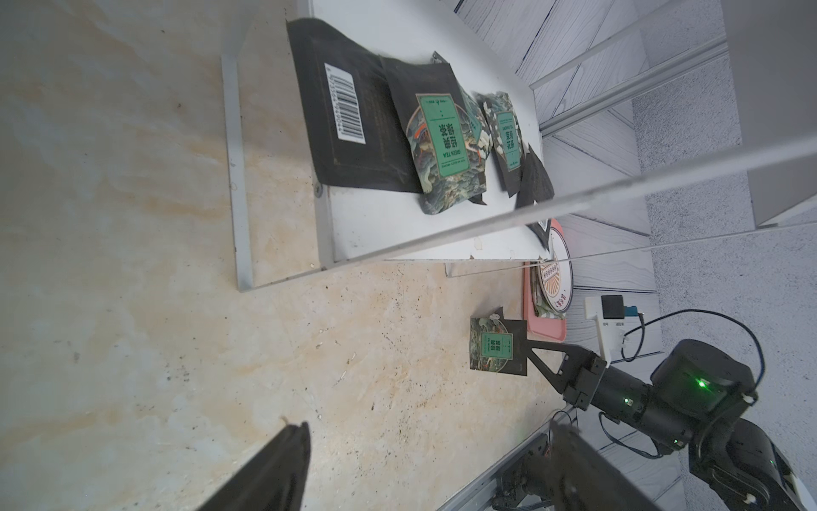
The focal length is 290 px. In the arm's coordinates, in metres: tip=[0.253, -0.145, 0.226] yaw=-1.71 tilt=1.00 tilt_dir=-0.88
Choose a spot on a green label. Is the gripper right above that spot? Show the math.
Green label: at (438, 105)
Where the gripper would land: (237, 373)
Error right in the image ≈ 0.054 m
Error up in the image ≈ 0.169 m
Image right, in the arm's axes = (cos(yaw), sin(yaw)) = (cos(-1.71), sin(-1.71)) = (-0.139, -0.990)
Image up, in the arm's axes = (-sin(yaw), cos(yaw)) = (0.990, -0.139)
Move = error right × image right + error up × image up = 0.054 × (-0.139, -0.990) + 0.169 × (0.990, -0.139) = (0.160, -0.077) m
New position = tip + move = (0.253, -0.145) + (0.160, -0.077) = (0.413, -0.222) m
Distance to move = √(0.160² + (-0.077)²) = 0.178 m
Lined up (within 0.02 m)? 0.178 ≥ 0.02, so no
